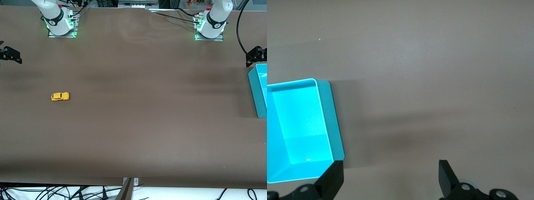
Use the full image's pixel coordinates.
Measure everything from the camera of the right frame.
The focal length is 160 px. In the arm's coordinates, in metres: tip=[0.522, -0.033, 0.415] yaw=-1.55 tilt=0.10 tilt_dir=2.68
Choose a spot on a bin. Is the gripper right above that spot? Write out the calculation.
Bin: pixel (330, 120)
Going straight down, the gripper lands at: (404, 98)
Gap right in the picture ≈ -0.246 m
Gap up in the picture ≈ -0.064 m
Picture right, in the arm's axes = (cos(yaw), sin(yaw)) = (cos(-1.55), sin(-1.55)) = (0.021, -1.000)
Picture up, in the arm's axes = (-sin(yaw), cos(yaw)) = (1.000, 0.021)
Move = gap right × picture right + gap up × picture up = -0.246 × (0.021, -1.000) + (-0.064) × (1.000, 0.021) = (-0.069, 0.245) m
Goal = tip + move = (0.522, -0.033) + (-0.069, 0.245) = (0.453, 0.212) m
Length of the move = √((-0.069)² + 0.245²) = 0.255 m
Lined up (within 0.02 m)? 0.255 ≥ 0.02, so no
